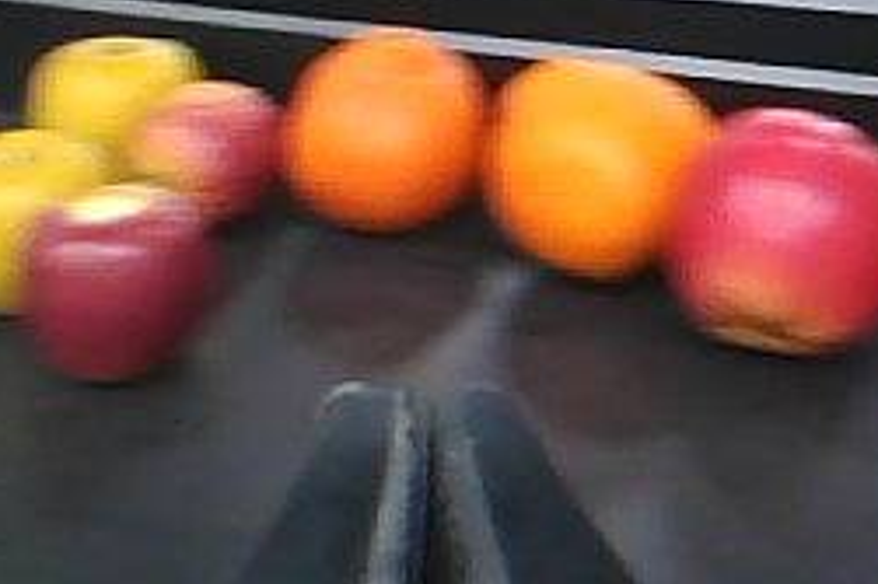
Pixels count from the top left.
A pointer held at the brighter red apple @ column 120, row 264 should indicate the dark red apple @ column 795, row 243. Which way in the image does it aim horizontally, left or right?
right
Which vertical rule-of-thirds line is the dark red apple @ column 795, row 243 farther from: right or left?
left
